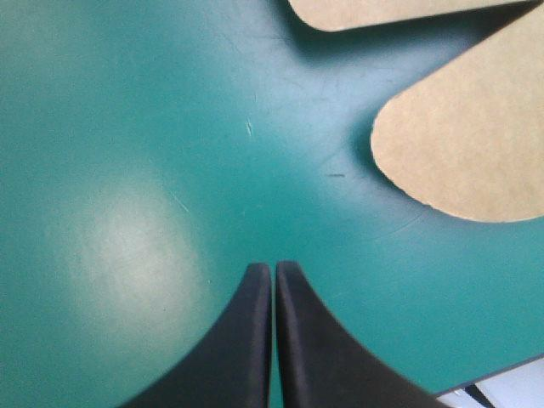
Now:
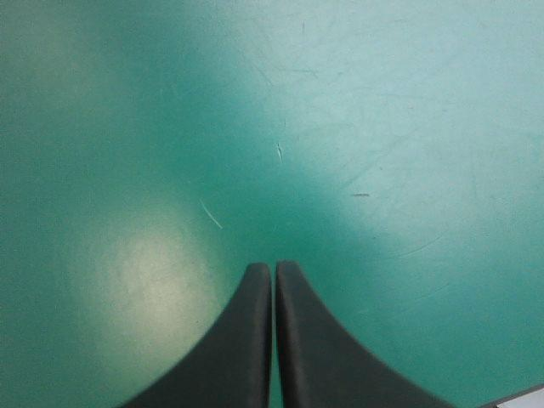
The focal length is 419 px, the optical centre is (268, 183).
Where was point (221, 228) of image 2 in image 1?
[186, 211]
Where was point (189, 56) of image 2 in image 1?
[144, 19]
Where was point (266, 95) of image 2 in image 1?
[233, 65]
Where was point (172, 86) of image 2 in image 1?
[126, 53]
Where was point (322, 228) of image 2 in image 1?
[295, 210]
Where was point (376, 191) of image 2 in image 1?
[352, 171]
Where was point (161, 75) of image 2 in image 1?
[112, 40]
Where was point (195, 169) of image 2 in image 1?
[155, 148]
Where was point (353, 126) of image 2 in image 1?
[327, 100]
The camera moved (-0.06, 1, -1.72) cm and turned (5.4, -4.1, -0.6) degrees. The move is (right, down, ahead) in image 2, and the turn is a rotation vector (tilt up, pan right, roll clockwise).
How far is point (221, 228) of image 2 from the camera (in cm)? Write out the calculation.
In image 1: (186, 211)
Lens distortion: small
Corrected for the turn = (186, 211) rotated by (-5.4, 4.1, 0.6) degrees = (216, 250)
Shift in y = 250 - 228 = 22 px
Pixels from centre = 250 - 183 = 67 px
Depth = (focal length * move down - pixels from centre * move ahead) / shift = (419 * 1 - 67 * (-1.72)) / 22 = (419 - (-115.24)) / 22 = 534.24 / 22 = 24.3 cm
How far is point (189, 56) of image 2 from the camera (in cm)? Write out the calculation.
In image 1: (144, 19)
Lens distortion: small
Corrected for the turn = (144, 19) rotated by (-5.4, 4.1, 0.6) degrees = (181, 64)
Shift in x = 181 - 189 = -8 px, too small to triangulate
Depth by eye ≈ 24.1 cm
